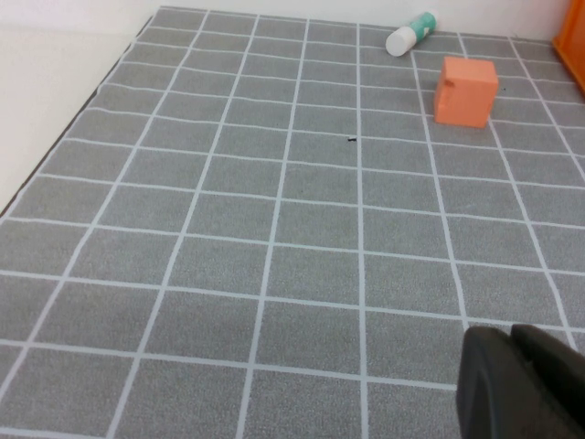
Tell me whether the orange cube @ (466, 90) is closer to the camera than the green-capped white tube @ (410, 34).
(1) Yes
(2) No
1
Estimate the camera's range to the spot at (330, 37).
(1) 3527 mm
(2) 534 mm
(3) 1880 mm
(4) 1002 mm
2
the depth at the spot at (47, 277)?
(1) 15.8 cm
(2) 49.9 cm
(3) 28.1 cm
3
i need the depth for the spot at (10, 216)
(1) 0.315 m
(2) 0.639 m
1
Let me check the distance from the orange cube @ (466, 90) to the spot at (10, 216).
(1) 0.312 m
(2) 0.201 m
1
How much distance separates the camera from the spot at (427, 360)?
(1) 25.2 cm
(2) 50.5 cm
1
